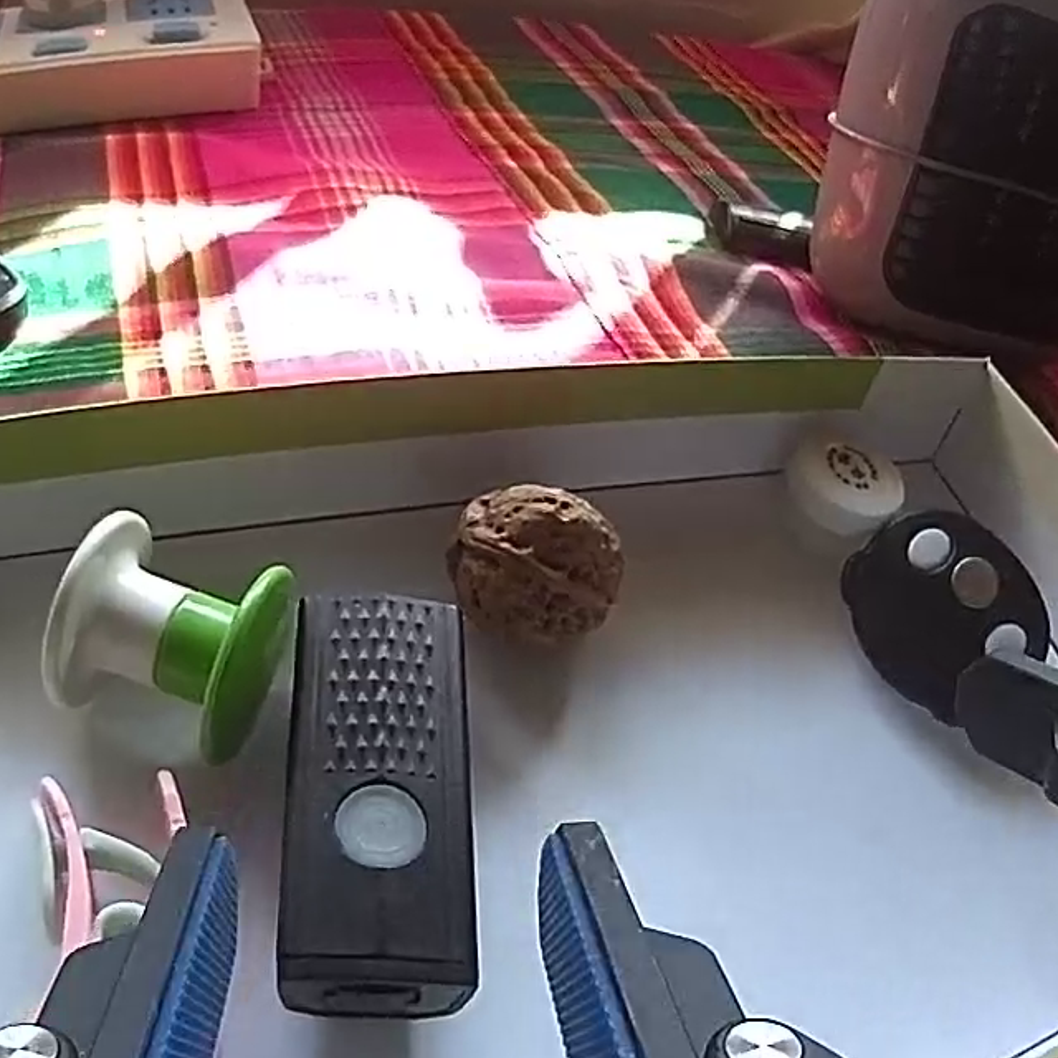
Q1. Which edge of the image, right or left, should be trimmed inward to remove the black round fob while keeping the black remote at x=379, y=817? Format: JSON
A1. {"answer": "right"}

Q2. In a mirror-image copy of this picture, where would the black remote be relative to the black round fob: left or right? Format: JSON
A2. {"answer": "right"}

